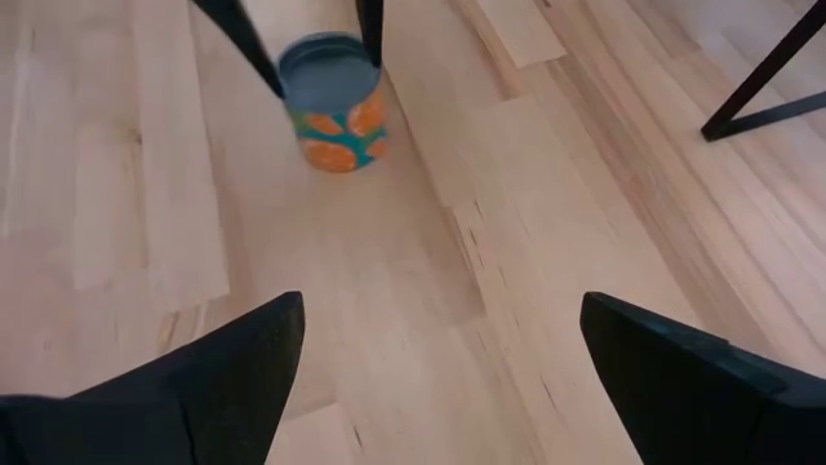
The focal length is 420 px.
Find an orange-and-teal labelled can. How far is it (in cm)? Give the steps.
Location: (331, 76)
Endpoints: (321, 34), (350, 170)
Apparent size = √((350 − 321)² + (170 − 34)²) = 139 px
Real size ≈ 8.4 cm
Distance from the camera = focal length × real size / apparent size = 420 × 8.4 / 139 = 25.4 cm
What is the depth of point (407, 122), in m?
0.30
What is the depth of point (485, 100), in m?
0.30
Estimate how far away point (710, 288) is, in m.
0.24
